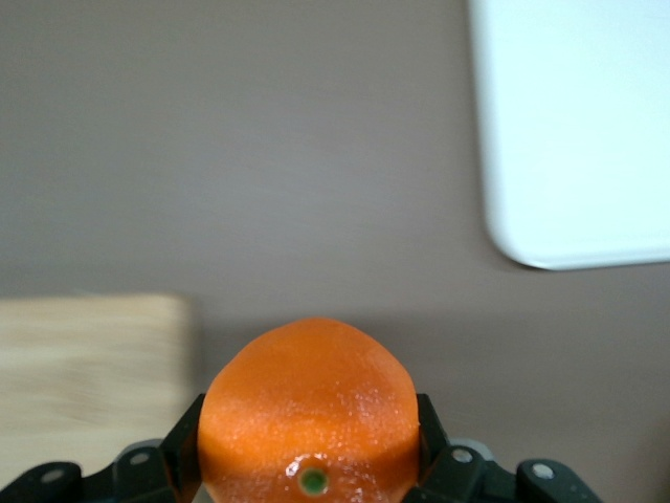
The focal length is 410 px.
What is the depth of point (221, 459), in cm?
11.5
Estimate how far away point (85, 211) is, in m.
0.243
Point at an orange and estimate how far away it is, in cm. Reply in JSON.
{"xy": [310, 414], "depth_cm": 11.2}
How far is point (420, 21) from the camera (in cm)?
26.4
